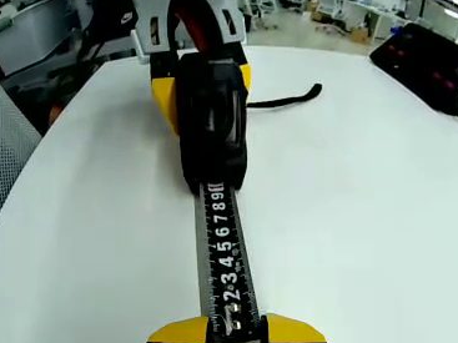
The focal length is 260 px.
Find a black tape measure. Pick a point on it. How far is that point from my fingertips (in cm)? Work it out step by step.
Where the fingertips would meet: pixel (247, 304), depth ≈ 12.5 cm
Black tape measure: pixel (232, 311), depth ≈ 11.4 cm
Forward = object depth − fingertip depth = 11.4 − 12.5 = -1.1 cm
Right of the fingertips ≈ -0.7 cm
Down from the fingertips ≈ -0.2 cm
Distance = √(forward² + right² + down²) = √((-1.1)² + (-0.7)² + (-0.2)²) = 1.3 cm
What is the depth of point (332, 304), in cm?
13.1
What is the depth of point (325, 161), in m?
0.217
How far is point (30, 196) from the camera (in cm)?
18.2
